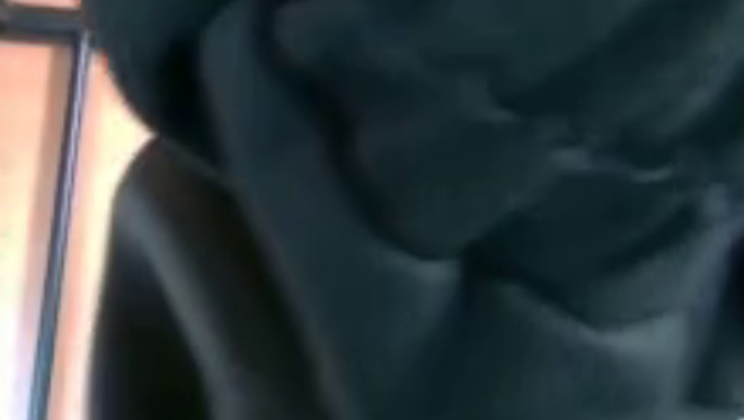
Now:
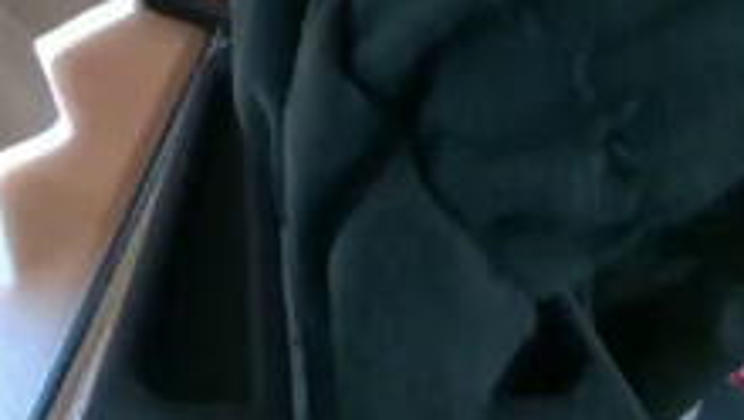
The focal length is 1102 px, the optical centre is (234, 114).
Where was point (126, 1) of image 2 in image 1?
out of view
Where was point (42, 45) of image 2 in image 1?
out of view
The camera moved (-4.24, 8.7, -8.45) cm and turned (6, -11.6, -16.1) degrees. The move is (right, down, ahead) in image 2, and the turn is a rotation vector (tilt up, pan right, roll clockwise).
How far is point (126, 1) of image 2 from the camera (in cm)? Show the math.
In image 1: out of view, so can't triangulate
Estimated depth ≈ 140.2 cm
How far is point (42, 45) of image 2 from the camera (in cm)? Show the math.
In image 1: out of view, so can't triangulate
Estimated depth ≈ 138.4 cm
